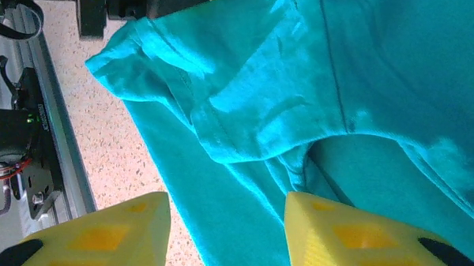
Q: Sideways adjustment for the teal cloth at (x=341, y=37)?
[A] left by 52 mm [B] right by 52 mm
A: B
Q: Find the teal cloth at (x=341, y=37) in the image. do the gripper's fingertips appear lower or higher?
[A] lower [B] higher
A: A
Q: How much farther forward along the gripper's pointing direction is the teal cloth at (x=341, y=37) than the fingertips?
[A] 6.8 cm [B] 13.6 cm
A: A
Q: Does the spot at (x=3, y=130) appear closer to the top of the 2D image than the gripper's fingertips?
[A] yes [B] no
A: A
